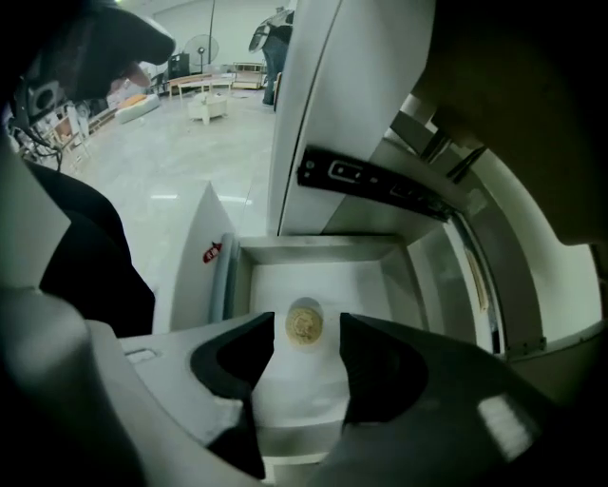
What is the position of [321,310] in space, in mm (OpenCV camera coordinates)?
(24, 87, 174)

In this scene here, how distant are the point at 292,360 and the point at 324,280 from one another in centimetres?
10.9

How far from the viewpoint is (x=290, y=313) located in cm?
16.7

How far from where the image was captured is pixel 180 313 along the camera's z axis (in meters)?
0.071

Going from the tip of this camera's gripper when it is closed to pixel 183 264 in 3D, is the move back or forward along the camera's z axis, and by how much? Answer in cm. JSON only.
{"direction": "back", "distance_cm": 2.5}

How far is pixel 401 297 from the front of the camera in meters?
0.161

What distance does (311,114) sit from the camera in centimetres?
6.6

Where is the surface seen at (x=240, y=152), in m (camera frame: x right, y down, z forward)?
(-0.451, -0.649, 0.903)

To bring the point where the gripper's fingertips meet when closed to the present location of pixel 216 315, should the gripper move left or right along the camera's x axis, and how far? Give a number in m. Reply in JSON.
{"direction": "left", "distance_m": 0.068}

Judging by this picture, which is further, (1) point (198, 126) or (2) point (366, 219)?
(1) point (198, 126)

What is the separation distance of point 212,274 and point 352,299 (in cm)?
16.9

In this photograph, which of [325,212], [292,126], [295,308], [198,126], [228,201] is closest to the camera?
[292,126]

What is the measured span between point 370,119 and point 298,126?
44mm

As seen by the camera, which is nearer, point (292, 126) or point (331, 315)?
point (292, 126)

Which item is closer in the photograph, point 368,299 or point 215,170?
point 368,299

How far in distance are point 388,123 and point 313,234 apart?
0.132 metres

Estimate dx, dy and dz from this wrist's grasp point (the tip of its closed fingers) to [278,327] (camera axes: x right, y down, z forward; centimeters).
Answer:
(-2.3, 5.2, 5.5)

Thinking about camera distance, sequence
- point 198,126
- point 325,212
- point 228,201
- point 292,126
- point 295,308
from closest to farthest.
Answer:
point 292,126 → point 325,212 → point 295,308 → point 228,201 → point 198,126

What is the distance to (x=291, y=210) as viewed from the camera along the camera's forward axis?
138 millimetres

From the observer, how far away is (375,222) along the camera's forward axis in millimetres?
157

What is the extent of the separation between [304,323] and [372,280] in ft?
0.380

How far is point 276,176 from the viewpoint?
110mm

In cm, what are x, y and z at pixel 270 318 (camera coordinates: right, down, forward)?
(-2.3, 5.3, 9.3)

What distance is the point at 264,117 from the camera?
1.371 metres

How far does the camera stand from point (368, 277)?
0.652 feet

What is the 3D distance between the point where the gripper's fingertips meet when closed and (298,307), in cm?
7.2

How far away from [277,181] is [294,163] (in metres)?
0.023
